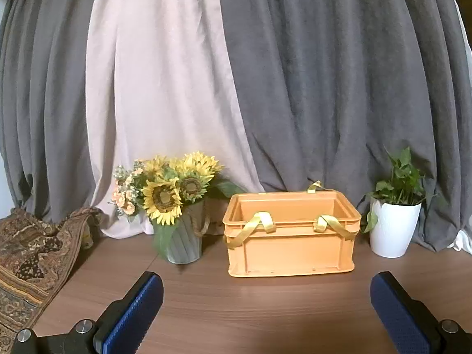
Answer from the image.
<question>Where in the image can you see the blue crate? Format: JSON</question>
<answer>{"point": null}</answer>
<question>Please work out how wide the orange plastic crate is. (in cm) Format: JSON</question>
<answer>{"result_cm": 28.6}</answer>
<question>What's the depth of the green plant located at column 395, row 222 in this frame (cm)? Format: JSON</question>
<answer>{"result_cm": 54.9}</answer>
